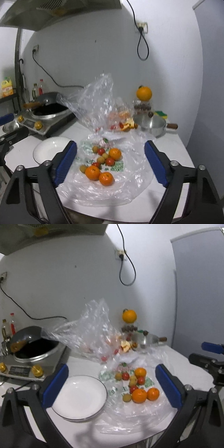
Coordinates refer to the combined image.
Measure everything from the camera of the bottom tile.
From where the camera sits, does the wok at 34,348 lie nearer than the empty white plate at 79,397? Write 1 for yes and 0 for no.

0

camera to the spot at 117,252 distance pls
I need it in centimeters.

61.1 cm

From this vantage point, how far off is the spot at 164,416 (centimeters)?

19.4 cm

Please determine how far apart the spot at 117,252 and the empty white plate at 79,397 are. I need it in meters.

0.891 m

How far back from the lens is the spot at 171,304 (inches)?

34.0 in

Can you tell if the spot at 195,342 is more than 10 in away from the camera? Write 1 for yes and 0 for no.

1

